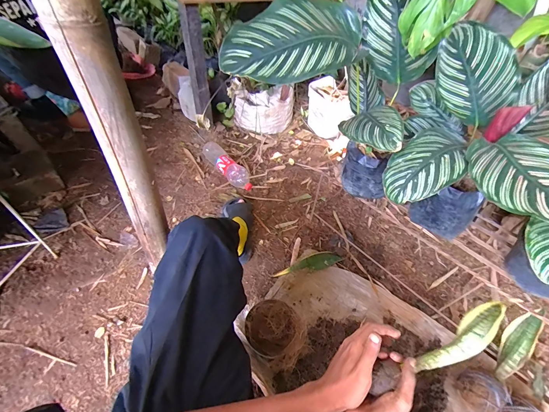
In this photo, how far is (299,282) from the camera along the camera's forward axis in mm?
915

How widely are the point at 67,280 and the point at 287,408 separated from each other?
32.79 inches

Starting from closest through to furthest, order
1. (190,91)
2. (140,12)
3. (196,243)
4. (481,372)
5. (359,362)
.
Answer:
(359,362)
(196,243)
(481,372)
(190,91)
(140,12)

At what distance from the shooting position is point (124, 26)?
1.68m

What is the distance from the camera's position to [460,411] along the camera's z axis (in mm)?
709

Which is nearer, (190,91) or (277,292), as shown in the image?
(277,292)

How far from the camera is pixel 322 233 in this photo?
1.06 meters

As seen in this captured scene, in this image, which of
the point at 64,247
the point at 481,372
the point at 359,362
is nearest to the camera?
the point at 359,362

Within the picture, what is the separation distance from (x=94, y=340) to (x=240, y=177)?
0.77 m

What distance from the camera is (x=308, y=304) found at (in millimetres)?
869

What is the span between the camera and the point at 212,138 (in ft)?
4.64

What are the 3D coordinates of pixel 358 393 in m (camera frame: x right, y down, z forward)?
(0.114, 0.253, 0.369)

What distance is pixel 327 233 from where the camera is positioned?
1.07m

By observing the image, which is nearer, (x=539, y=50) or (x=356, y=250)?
(x=539, y=50)

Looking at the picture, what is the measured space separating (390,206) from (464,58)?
2.290 ft

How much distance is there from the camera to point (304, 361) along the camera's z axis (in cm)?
75.1

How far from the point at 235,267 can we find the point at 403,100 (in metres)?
0.66

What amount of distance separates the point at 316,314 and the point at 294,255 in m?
0.22

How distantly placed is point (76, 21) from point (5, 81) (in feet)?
5.21

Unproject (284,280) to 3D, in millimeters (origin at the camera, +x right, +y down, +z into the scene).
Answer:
(33, 250, 918)

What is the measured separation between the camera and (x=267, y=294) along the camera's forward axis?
0.87 meters

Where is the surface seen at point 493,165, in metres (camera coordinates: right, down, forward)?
(0.386, -0.071, 0.481)

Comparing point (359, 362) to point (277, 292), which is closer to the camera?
point (359, 362)
